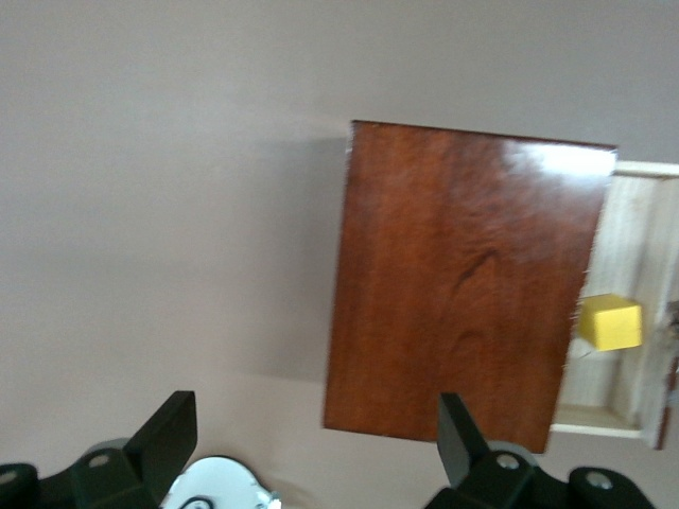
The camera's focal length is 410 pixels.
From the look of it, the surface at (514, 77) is 22.7 in from the camera.
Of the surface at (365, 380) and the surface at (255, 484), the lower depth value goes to the surface at (365, 380).
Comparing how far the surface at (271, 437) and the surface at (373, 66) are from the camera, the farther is the surface at (271, 437).
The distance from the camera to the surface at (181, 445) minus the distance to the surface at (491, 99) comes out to -17.5 in.
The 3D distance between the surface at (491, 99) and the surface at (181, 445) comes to 23.5 in.
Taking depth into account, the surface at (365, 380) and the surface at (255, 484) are 16.5 in apart.
